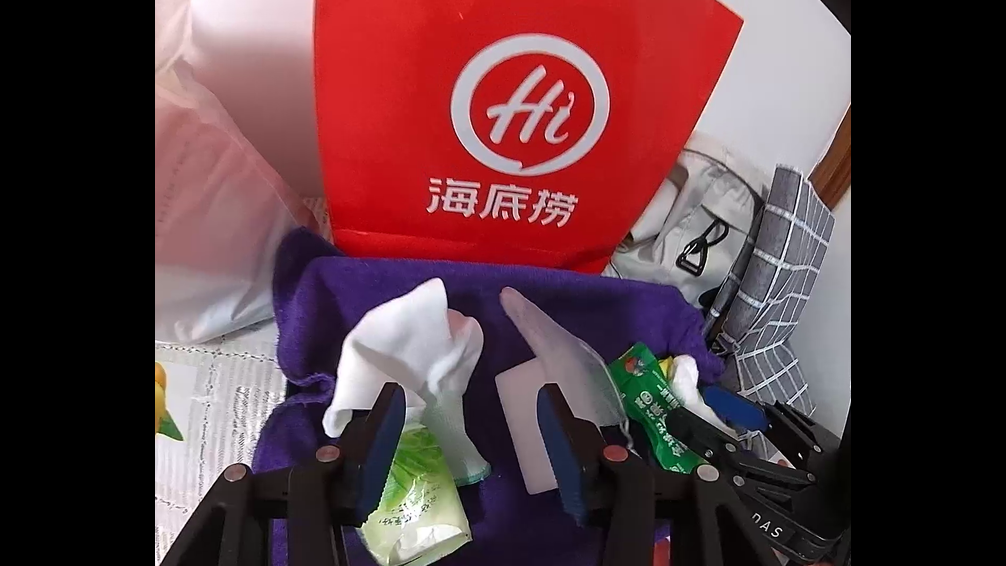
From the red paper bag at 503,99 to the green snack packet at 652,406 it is 0.220 m.
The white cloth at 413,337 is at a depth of 0.163 m.
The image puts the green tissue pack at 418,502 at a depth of 0.129 m.
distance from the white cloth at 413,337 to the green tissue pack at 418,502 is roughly 0.086 m
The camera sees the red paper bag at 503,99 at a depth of 0.147 m.
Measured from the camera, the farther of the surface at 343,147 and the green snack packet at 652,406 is the green snack packet at 652,406.
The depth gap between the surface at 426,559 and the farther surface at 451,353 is 0.066 m.
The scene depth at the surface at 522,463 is 0.170 m.
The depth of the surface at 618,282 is 0.274 m.
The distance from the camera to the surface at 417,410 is 0.154 m.
